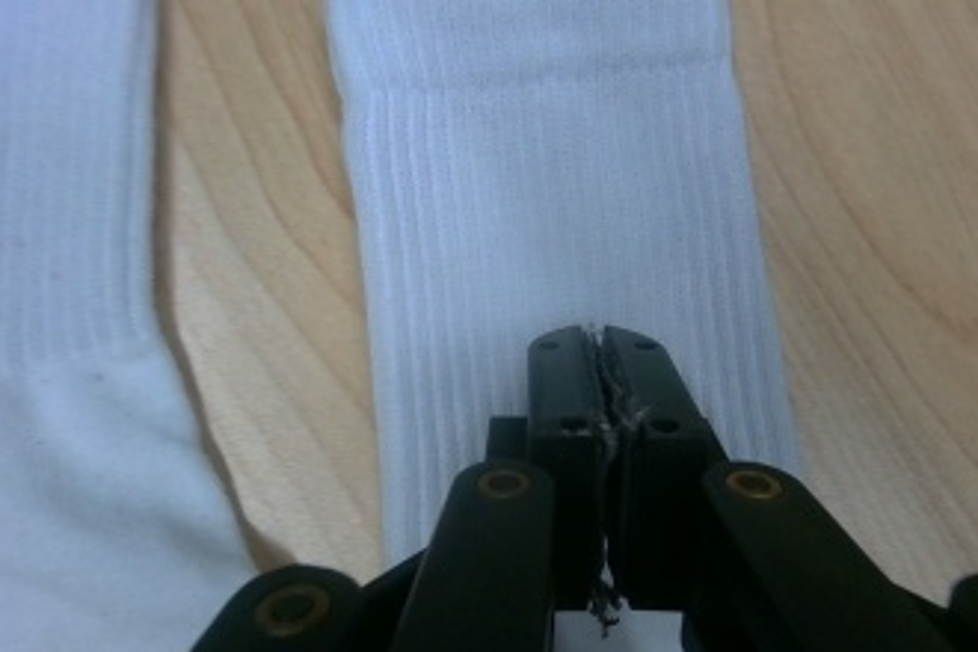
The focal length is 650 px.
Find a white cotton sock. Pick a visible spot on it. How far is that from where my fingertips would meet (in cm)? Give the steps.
Where the fingertips would meet: pixel (577, 392), depth ~ 11.2 cm
White cotton sock: pixel (546, 134), depth ~ 11.7 cm
Forward = object depth - fingertip depth = 11.7 - 11.2 = 0.5 cm
Right of the fingertips ~ -0.5 cm
Down from the fingertips ~ -4.7 cm
Total distance = sqrt(forward**2 + right**2 + down**2) = sqrt(0.5**2 + (-0.5)**2 + (-4.7)**2) = 4.8 cm
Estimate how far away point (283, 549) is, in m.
0.107
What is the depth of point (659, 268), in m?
0.117
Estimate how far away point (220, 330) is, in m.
0.109
